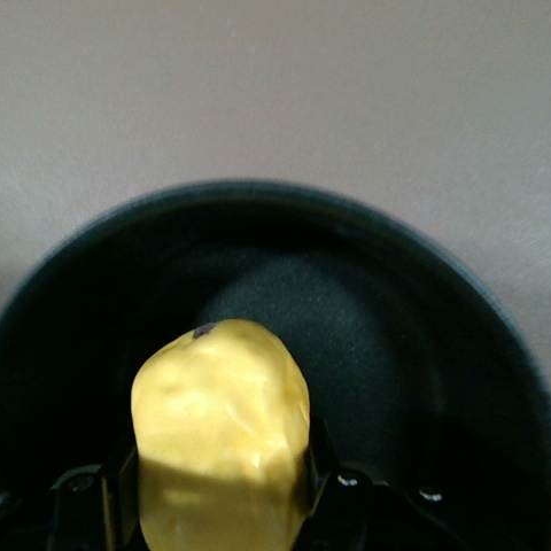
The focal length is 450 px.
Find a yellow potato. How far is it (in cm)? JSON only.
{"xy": [220, 424], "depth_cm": 12.5}
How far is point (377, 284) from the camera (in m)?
0.18
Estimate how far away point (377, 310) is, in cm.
18.6
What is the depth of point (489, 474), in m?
0.14
